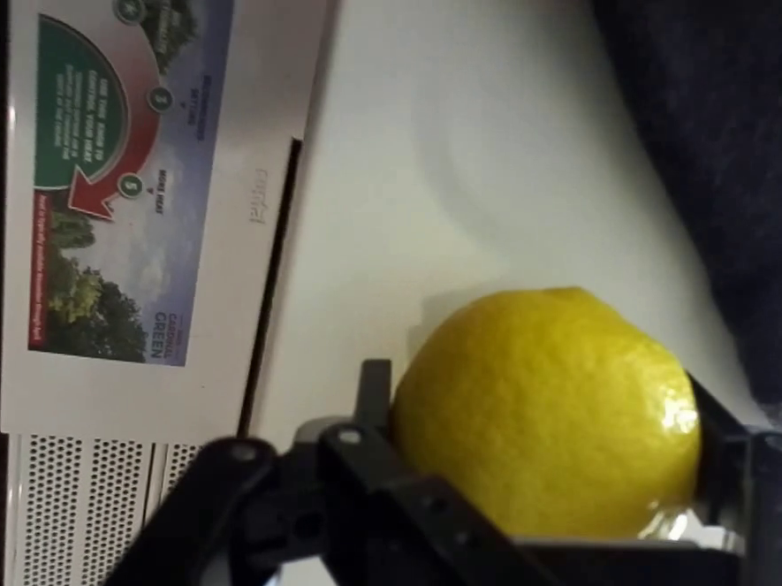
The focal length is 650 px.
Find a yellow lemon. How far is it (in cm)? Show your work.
Location: (552, 423)
Edge pixels: (434, 330), (678, 507)
Size in the image = sqrt((678 - 434)^2 + (507 - 330)^2) = 301 px
Physical size ≈ 6.2 cm
Distance from the camera = focal length * physical size / size in the image = 650 * 6.2 / 301 = 13.4 cm
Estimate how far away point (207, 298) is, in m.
0.34
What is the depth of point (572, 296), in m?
0.15
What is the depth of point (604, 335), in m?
0.14
